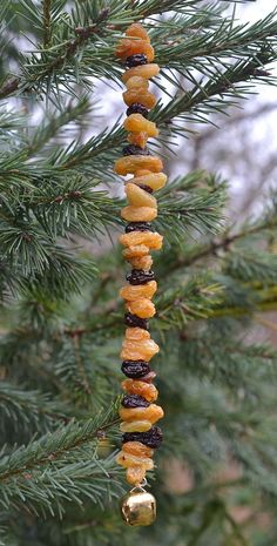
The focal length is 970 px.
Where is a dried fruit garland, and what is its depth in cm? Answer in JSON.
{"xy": [140, 277], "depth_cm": 39.8}
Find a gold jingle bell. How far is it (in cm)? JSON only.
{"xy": [139, 507], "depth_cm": 38.3}
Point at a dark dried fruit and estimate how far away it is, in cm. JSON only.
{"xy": [144, 437], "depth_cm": 38.9}
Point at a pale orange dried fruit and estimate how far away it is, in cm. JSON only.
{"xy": [137, 164], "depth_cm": 39.9}
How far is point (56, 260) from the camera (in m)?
0.44
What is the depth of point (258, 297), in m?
0.59
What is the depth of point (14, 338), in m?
0.54
